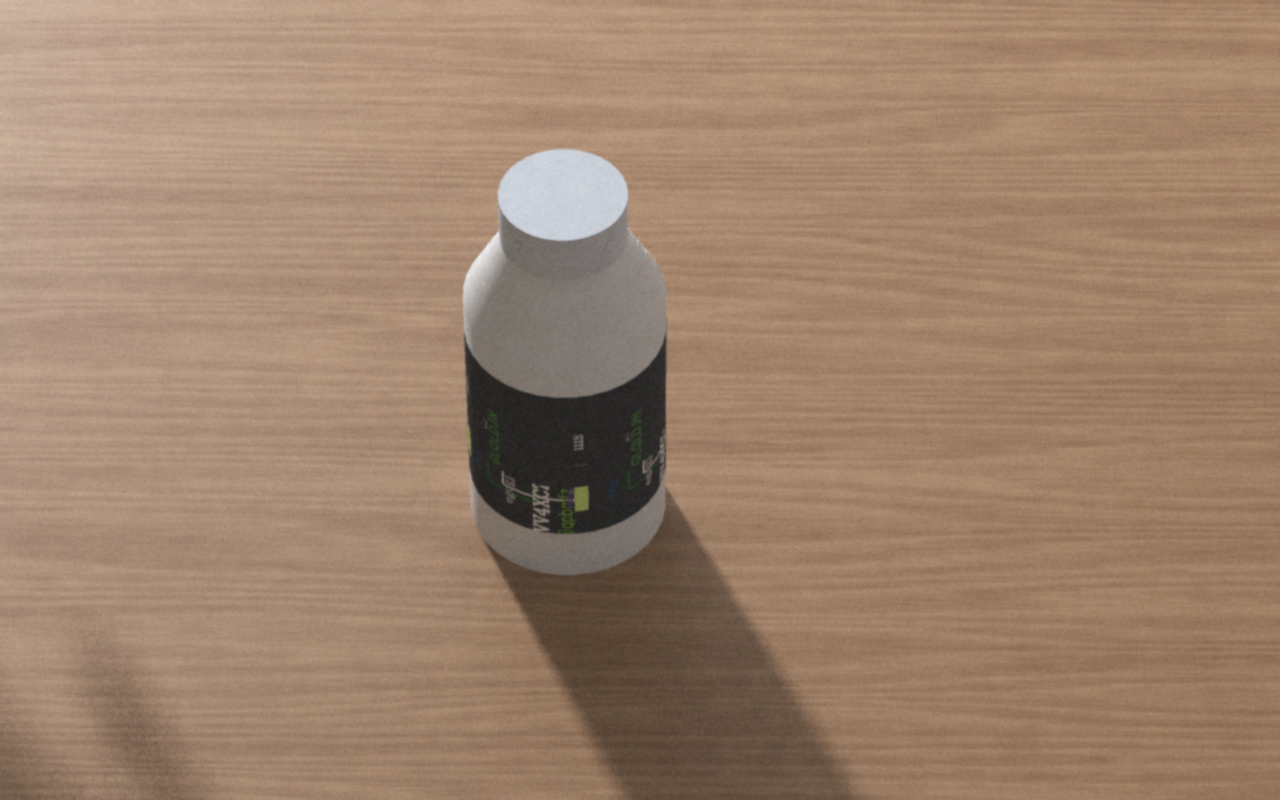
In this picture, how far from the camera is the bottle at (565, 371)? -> It's about 1142 mm away.
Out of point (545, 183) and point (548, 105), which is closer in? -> Point (545, 183) is closer.
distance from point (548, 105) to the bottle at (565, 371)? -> I get 181 mm.
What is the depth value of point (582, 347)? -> It's roughly 1140 mm from the lens.
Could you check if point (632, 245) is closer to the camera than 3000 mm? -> yes
